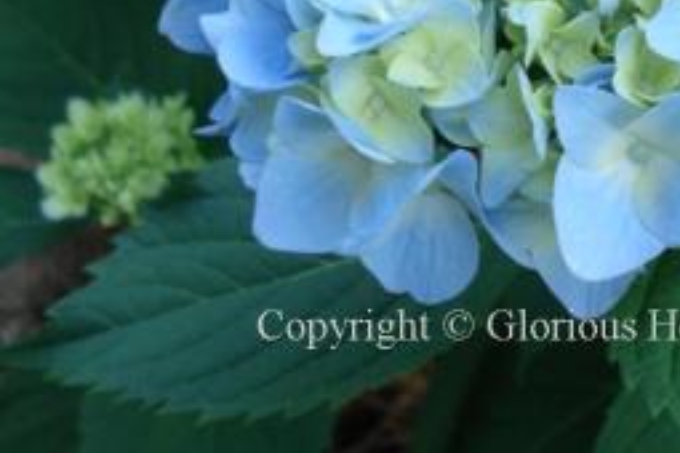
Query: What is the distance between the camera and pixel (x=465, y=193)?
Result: 0.406 m.
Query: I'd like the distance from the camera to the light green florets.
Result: 0.593 m.
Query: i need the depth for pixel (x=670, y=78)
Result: 0.398 m.
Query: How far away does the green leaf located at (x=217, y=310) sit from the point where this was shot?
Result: 0.497 m.
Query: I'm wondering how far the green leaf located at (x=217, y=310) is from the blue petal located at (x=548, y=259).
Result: 0.112 m.
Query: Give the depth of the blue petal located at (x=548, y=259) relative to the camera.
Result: 0.410 m.
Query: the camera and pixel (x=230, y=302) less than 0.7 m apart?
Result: Yes.
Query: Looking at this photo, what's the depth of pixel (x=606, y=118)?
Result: 0.394 m.
